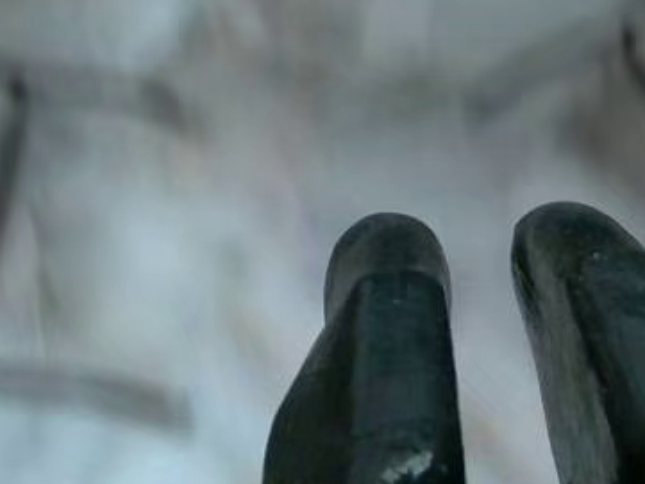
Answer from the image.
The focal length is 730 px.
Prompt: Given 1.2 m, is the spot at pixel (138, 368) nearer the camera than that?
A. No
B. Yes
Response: B.

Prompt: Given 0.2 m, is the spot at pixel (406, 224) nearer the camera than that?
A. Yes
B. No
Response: A.

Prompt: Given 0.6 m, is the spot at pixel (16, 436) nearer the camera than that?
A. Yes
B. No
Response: B.

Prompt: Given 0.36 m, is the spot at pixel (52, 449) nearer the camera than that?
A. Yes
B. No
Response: B.

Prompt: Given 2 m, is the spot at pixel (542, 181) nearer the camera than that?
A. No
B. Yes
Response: B.

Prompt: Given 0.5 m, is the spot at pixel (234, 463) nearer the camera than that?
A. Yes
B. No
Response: B.

